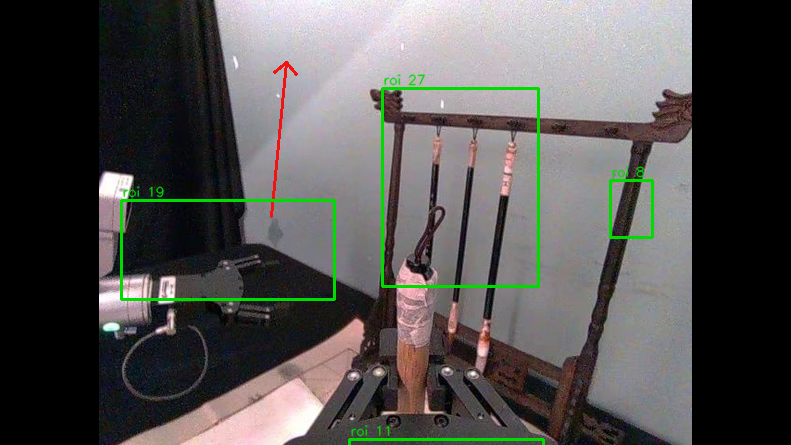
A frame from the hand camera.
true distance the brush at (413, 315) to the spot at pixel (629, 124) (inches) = 10
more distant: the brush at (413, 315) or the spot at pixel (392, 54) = spot at pixel (392, 54)
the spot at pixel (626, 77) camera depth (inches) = 15
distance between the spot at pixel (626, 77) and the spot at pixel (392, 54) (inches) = 13
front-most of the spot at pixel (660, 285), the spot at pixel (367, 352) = spot at pixel (660, 285)
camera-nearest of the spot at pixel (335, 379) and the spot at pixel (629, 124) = spot at pixel (629, 124)
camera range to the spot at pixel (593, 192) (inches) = 17
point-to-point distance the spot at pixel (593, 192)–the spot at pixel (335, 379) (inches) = 16
